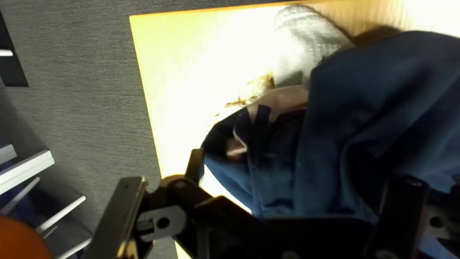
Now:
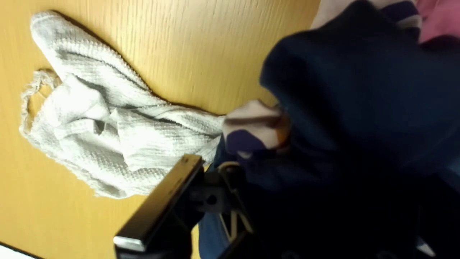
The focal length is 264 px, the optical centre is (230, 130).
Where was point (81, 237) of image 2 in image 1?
out of view
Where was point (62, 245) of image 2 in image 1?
out of view
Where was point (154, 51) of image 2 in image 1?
out of view
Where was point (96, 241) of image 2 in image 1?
out of view
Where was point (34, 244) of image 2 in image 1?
out of view
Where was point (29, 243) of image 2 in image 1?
out of view
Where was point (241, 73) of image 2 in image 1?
out of view
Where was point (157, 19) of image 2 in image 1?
out of view
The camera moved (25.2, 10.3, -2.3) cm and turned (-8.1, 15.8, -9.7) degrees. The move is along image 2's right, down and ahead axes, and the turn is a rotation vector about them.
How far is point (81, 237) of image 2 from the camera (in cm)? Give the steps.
Match in image 1: out of view, so can't triangulate
Depth ≈ 49.4 cm
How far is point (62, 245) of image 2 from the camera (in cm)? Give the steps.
Match in image 1: out of view, so can't triangulate
Depth ≈ 52.3 cm
